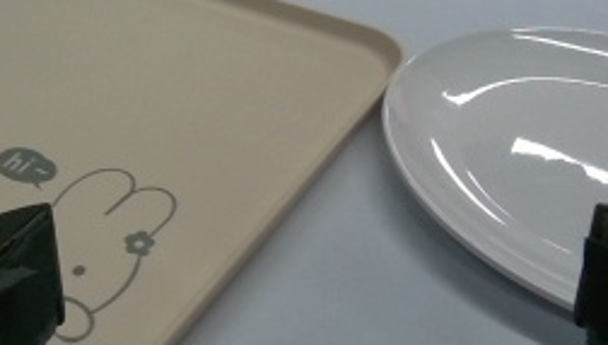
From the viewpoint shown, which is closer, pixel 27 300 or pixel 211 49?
pixel 27 300

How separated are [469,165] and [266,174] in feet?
0.300

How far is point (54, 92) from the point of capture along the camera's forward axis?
26.5 cm

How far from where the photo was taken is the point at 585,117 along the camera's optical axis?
27.3cm

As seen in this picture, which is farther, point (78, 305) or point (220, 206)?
point (220, 206)

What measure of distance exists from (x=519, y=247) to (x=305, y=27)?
18.5 cm

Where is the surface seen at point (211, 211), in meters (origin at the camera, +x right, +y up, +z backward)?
(-0.038, -0.016, -0.211)

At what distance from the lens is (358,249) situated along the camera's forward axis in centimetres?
20.6

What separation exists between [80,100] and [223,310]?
0.145 m

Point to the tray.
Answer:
(3, 107)

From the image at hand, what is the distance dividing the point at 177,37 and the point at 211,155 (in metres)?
0.110

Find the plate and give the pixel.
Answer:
[580, 143]

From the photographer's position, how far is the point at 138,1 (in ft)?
1.128

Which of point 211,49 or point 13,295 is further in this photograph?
point 211,49

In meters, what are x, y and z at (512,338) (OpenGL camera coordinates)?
(0.071, -0.057, -0.181)

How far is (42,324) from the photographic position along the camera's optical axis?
0.078 m

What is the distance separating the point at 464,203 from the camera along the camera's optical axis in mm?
221

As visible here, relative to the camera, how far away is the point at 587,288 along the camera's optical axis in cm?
8.7

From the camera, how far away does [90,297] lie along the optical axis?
178 mm
